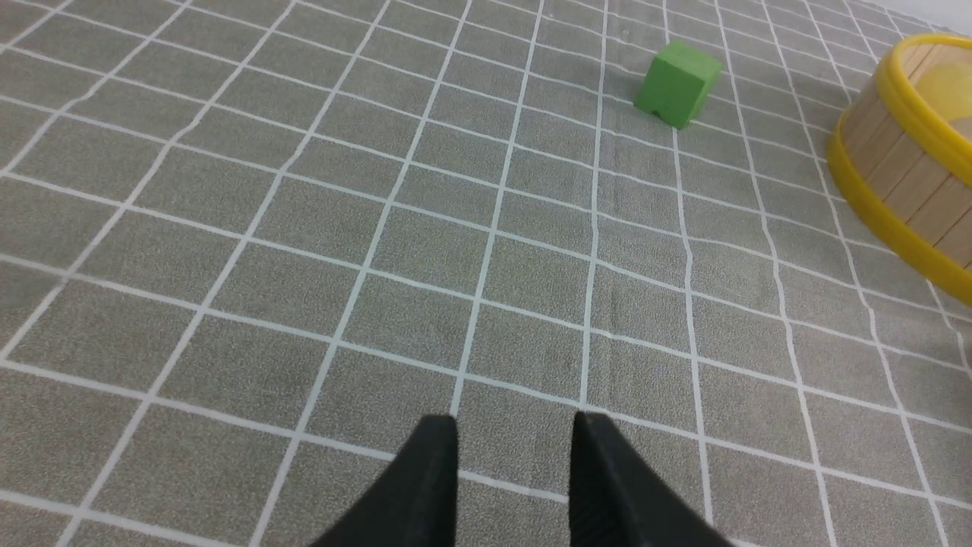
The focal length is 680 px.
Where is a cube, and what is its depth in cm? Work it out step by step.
Position in the image: (678, 84)
Opposite edges: (659, 118), (695, 49)
Size in the image = sqrt((695 - 659)^2 + (118 - 49)^2) = 78 px
Real size ≈ 4.7 cm
Distance = focal length * real size / size in the image = 680 * 4.7 / 78 = 41.0 cm
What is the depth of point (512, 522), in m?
0.218
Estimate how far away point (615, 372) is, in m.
0.272
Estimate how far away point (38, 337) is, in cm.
22.0
